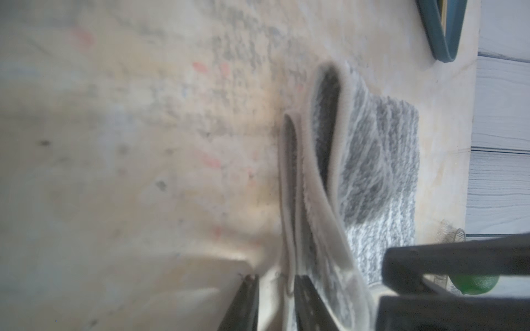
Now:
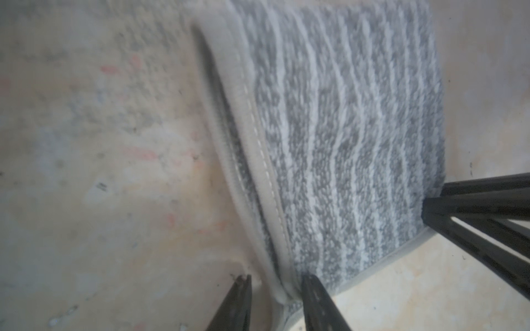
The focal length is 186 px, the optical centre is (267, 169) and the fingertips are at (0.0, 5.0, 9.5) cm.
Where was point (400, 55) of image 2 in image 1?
[405, 137]
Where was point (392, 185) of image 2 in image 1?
[381, 227]
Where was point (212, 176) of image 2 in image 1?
[259, 197]
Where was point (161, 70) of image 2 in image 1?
[243, 86]
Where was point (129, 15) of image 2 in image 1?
[231, 24]
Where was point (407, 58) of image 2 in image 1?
[407, 140]
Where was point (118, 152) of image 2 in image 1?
[187, 153]
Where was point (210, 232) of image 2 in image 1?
[246, 250]
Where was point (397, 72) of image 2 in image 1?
[402, 147]
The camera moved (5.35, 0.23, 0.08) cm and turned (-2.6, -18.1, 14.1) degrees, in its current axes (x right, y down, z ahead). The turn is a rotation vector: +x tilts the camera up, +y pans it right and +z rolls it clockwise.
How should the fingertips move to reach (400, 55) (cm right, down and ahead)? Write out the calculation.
In image 1: (405, 137)
Lens distortion: small
Corrected for the turn = (405, 137) rotated by (2.6, 18.1, -14.1) degrees = (512, 60)
Shift in x = 512 - 400 = 112 px
Pixels from centre = 512 - 267 = 245 px
Depth = (focal length * move right - pixels from centre * move ahead) / shift = (186 * 5.35 - 245 * 0.08) / 112 = (995.1 - 19.6) / 112 = 975.5 / 112 = 8.7 cm
Right of the camera: about 6.3 cm
Down from the camera: about -5.1 cm
From the fingertips = (right, down, depth) - fingertips = (6.3, -5.1, 8.7) - (0.0, 5.0, 9.5) = (6.3, -10.1, -0.8) cm
Between the fingers? no
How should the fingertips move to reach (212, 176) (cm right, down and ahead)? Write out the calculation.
In image 1: (259, 197)
Lens distortion: small
Corrected for the turn = (259, 197) rotated by (2.6, 18.1, -14.1) degrees = (325, 183)
Shift in x = 325 - 212 = 113 px
Pixels from centre = 325 - 267 = 58 px
Depth = (focal length * move right - pixels from centre * move ahead) / shift = (186 * 5.35 - 58 * 0.08) / 113 = (995.1 - 4.64) / 113 = 990.46 / 113 = 8.8 cm
Right of the camera = (x - centre x) * depth / focal length = (212 - 267) * 8.8 / 186 = -2.6 cm
Down from the camera = (y - centre y) * depth / focal length = (176 - 169) * 8.8 / 186 = 0.3 cm
From the fingertips = (right, down, depth) - fingertips = (-2.6, 0.3, 8.8) - (0.0, 5.0, 9.5) = (-2.6, -4.7, -0.7) cm
Between the fingers? no
